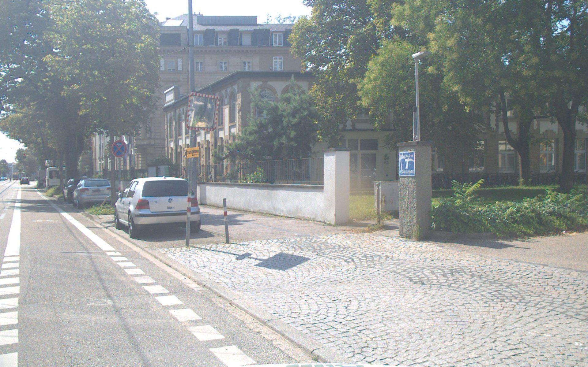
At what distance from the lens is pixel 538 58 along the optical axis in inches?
580

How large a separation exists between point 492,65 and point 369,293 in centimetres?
1114

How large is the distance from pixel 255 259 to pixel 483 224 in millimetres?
4676

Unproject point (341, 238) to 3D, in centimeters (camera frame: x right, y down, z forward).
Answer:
(91, 119, 1063)

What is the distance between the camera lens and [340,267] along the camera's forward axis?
7.97m

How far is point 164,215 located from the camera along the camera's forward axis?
11.9 metres

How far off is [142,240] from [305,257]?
4.75 m

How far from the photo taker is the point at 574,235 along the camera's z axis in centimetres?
1025

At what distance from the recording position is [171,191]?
12044 mm

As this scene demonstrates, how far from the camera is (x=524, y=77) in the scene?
1428 cm

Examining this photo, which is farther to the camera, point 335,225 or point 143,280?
point 335,225

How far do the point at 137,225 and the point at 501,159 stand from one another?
2965cm

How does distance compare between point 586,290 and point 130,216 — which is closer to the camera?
point 586,290

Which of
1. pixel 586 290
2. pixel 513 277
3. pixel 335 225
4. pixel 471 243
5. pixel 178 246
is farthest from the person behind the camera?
pixel 335 225

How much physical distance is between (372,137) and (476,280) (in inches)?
1018

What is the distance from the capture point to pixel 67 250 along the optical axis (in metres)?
9.97

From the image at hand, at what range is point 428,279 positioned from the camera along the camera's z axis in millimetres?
7027

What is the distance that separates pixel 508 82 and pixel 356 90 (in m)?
10.7

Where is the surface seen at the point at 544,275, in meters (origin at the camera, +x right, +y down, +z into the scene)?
(3.39, 1.24, 6.81)

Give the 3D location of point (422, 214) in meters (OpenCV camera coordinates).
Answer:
(2.57, 0.67, 10.28)

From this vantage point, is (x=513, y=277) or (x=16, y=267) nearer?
(x=513, y=277)

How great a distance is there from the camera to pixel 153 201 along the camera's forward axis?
11.8 metres

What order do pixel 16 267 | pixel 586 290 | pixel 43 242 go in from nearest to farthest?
pixel 586 290 → pixel 16 267 → pixel 43 242
